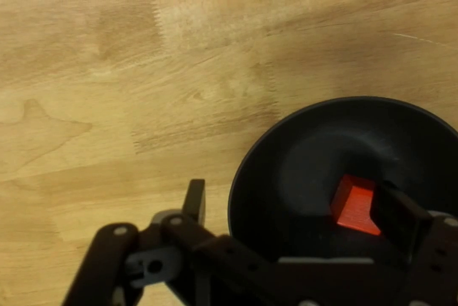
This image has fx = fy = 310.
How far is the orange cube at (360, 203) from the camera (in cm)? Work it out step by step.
True size: about 4.2 cm
Edge pixels: (353, 229), (367, 179)
Apparent size = sqrt((367 - 353)^2 + (229 - 179)^2) = 52 px
Depth = focal length * true size / apparent size = 310 * 4.2 / 52 = 25.0 cm
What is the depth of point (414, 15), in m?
0.23
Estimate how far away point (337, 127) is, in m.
0.26
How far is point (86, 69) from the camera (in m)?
0.27
